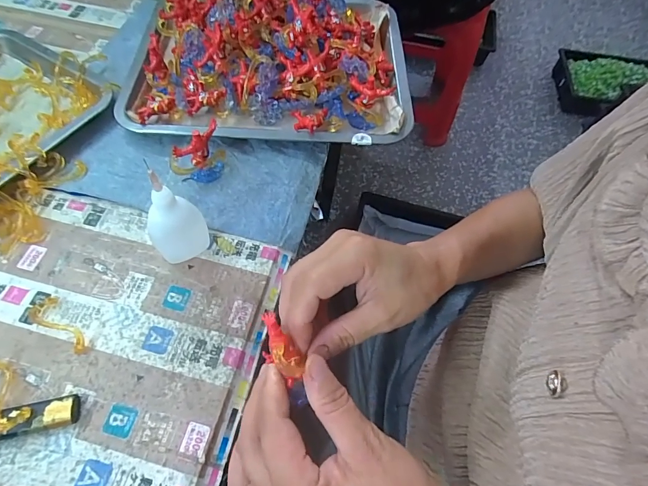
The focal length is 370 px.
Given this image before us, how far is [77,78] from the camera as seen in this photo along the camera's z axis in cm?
39.5

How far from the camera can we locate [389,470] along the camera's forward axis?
0.19 meters

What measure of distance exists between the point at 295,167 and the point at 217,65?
5.58 inches

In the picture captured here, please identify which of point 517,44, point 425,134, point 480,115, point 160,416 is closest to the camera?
point 160,416

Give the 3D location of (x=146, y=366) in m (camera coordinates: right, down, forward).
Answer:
(-0.137, 0.094, 0.276)

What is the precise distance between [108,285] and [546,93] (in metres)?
1.78

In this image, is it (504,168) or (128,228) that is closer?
(128,228)

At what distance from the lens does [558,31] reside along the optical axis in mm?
1809

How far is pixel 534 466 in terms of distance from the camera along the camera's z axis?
0.680ft

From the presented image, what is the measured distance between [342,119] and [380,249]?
0.19 m

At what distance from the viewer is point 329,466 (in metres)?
0.20

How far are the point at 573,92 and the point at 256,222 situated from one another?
1630mm

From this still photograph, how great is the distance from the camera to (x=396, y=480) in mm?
192

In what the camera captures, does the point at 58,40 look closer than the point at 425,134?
Yes

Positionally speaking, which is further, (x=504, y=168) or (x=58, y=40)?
(x=504, y=168)

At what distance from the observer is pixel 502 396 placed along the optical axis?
0.28 meters

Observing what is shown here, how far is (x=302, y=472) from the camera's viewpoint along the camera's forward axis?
19.2 centimetres

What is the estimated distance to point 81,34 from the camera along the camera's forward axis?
0.46 meters

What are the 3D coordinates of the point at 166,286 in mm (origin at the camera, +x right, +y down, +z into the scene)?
(-135, 37, 309)

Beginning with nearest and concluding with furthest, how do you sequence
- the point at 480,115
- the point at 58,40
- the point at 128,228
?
1. the point at 128,228
2. the point at 58,40
3. the point at 480,115

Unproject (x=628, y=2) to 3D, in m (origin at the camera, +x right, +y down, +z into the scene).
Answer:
(1.495, -1.190, 1.958)

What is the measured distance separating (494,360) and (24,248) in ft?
1.32

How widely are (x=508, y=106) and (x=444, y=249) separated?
1491 mm
